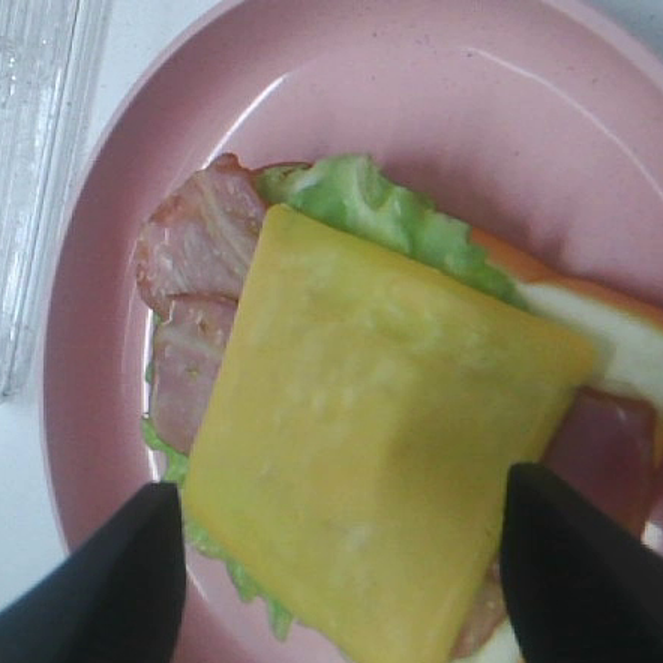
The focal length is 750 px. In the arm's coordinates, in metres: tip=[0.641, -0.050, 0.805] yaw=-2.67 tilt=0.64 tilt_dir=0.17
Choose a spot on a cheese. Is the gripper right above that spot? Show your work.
Cheese: pixel (383, 390)
Going straight down, the gripper lands at: (439, 457)
Gap right in the image ≈ -0.016 m
Gap up in the image ≈ 0.011 m
Image right, in the arm's axes = (cos(yaw), sin(yaw)) = (cos(-2.67), sin(-2.67)) = (-0.891, -0.454)
Image up, in the arm's axes = (-sin(yaw), cos(yaw)) = (0.454, -0.891)
Move = gap right * image right + gap up * image up = -0.016 * (-0.891, -0.454) + 0.011 * (0.454, -0.891) = (0.019, -0.003) m
Goal = tip + move = (0.641, -0.050) + (0.019, -0.003) = (0.660, -0.053) m
Distance to move = sqrt(0.019^2 + (-0.003)^2) = 0.019 m
Lined up (within 0.02 m)? 0.019 < 0.02, so yes
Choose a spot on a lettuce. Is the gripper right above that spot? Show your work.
Lettuce: pixel (344, 191)
Going straight down, the gripper lands at: (439, 457)
Gap right in the image ≈ -0.032 m
Gap up in the image ≈ 0.053 m
Image right, in the arm's axes = (cos(yaw), sin(yaw)) = (cos(-2.67), sin(-2.67)) = (-0.891, -0.454)
Image up, in the arm's axes = (-sin(yaw), cos(yaw)) = (0.454, -0.891)
Move = gap right * image right + gap up * image up = -0.032 * (-0.891, -0.454) + 0.053 * (0.454, -0.891) = (0.053, -0.033) m
Goal = tip + move = (0.641, -0.050) + (0.053, -0.033) = (0.694, -0.083) m
Distance to move = sqrt(0.053^2 + (-0.033)^2) = 0.062 m
Lined up (within 0.02 m)? 0.062 >= 0.02, so no
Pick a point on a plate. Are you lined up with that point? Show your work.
Plate: pixel (524, 111)
Going straight down, the gripper lands at: (439, 457)
Gap right in the image ≈ 0.001 m
Gap up in the image ≈ 0.071 m
Image right, in the arm's axes = (cos(yaw), sin(yaw)) = (cos(-2.67), sin(-2.67)) = (-0.891, -0.454)
Image up, in the arm's axes = (-sin(yaw), cos(yaw)) = (0.454, -0.891)
Move = gap right * image right + gap up * image up = 0.001 * (-0.891, -0.454) + 0.071 * (0.454, -0.891) = (0.031, -0.064) m
Goal = tip + move = (0.641, -0.050) + (0.031, -0.064) = (0.672, -0.114) m
Distance to move = sqrt(0.031^2 + (-0.064)^2) = 0.071 m
Lined up (within 0.02 m)? 0.071 >= 0.02, so no
